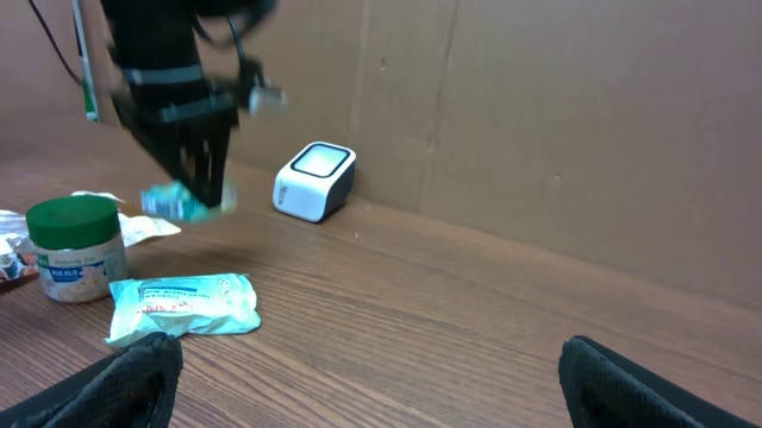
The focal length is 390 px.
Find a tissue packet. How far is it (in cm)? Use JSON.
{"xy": [203, 304], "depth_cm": 34.5}
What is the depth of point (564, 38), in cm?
50.2
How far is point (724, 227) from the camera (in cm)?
49.9
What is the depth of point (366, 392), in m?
0.314
